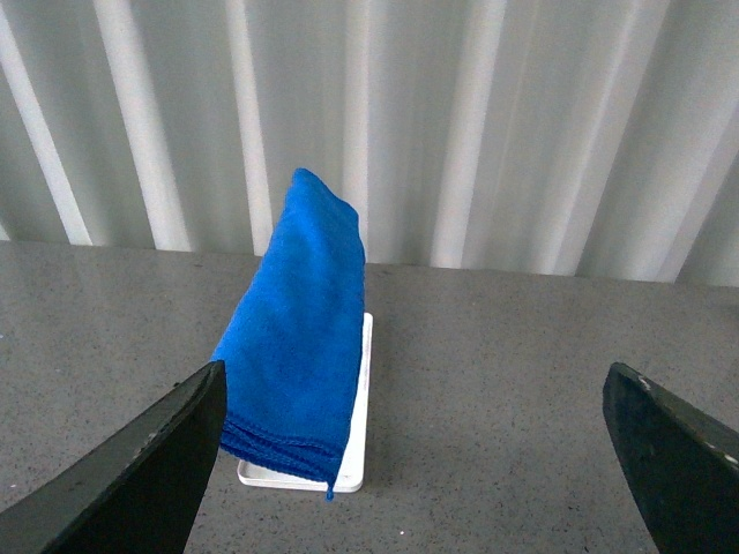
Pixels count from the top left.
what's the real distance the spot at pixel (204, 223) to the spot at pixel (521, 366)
about 50.7 centimetres

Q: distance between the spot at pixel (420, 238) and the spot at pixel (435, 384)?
about 28.1 centimetres

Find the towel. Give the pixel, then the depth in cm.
(303, 335), 30.8 centimetres

